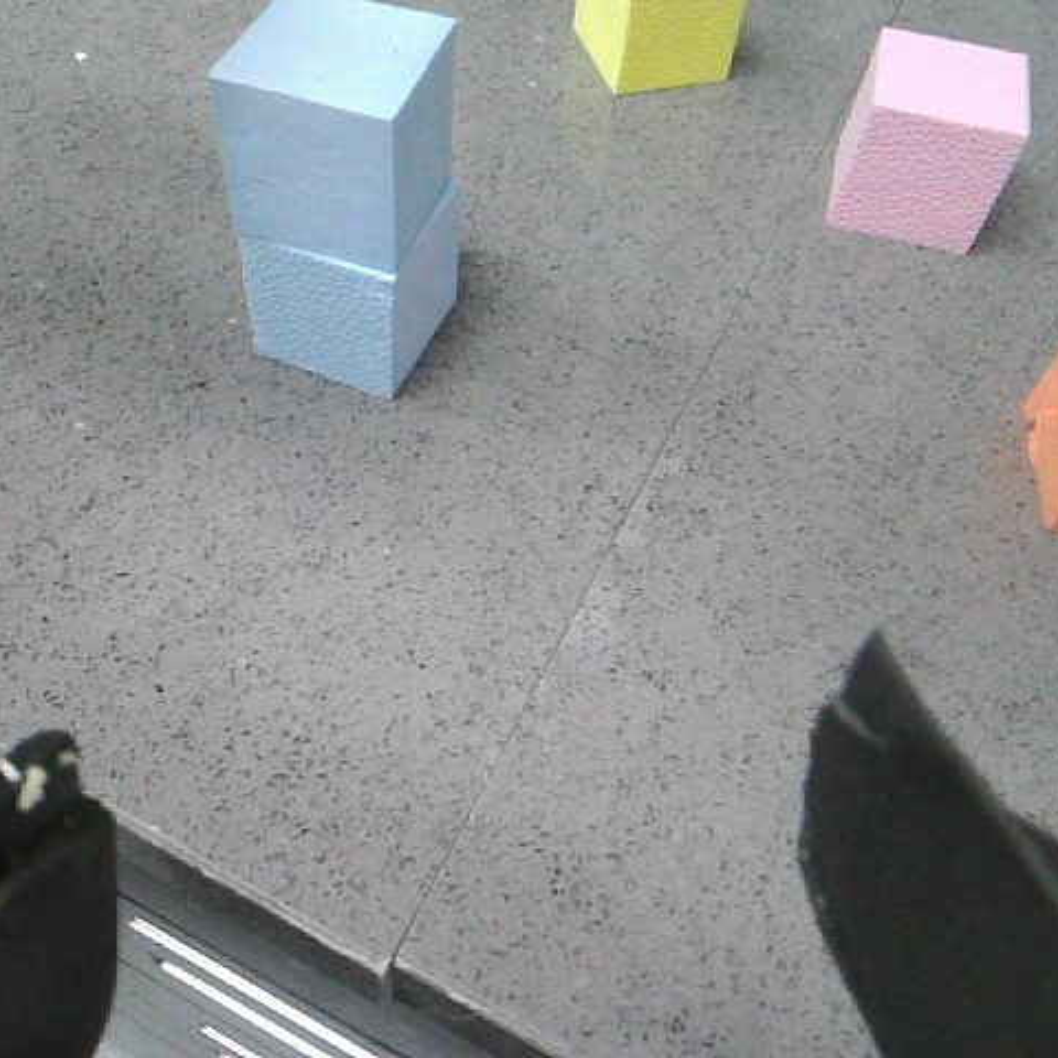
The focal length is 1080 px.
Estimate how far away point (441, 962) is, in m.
0.287
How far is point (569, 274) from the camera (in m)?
0.453
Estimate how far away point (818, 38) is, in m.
0.567
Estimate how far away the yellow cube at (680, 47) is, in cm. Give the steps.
Actual size ≈ 7.1 cm
Edge pixels: (587, 47), (735, 47)
Size in pixels = 735 - 587 = 148 px
Depth = focal length * actual size / size in pixels = 1080 * 7.1 / 148 = 51.8 cm
